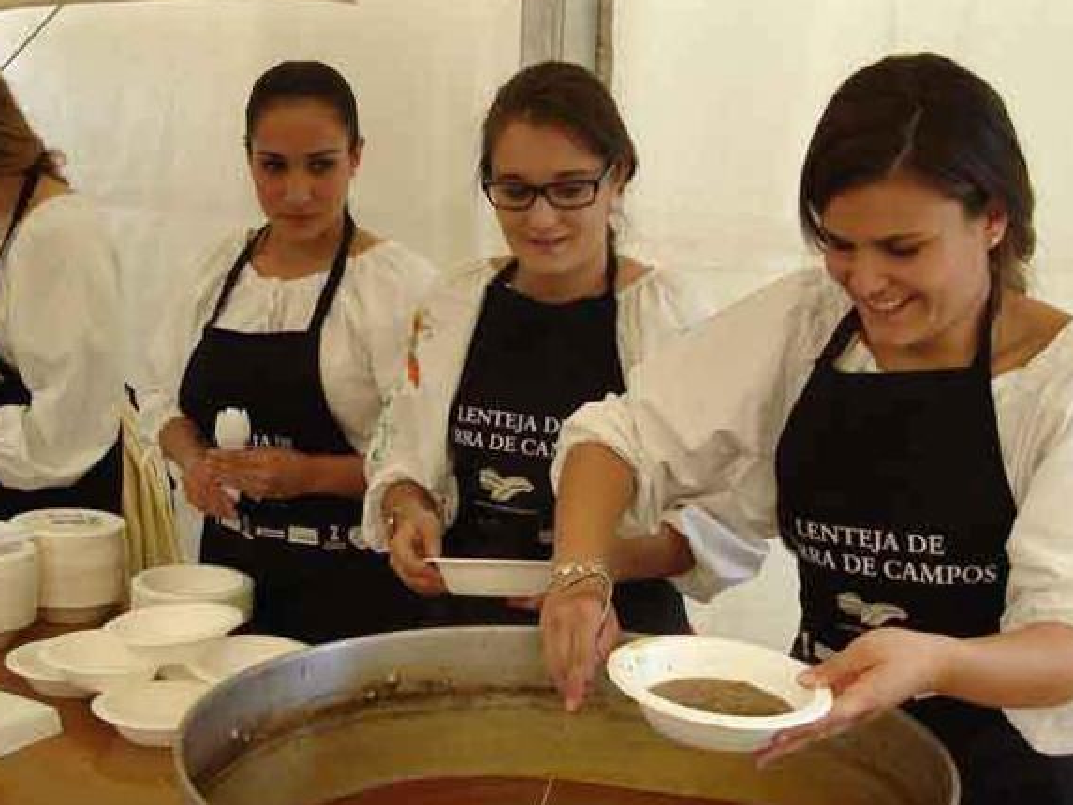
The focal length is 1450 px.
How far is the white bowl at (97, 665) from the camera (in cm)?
182.5
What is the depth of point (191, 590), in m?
2.025
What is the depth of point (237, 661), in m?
1.856
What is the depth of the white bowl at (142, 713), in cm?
171.3
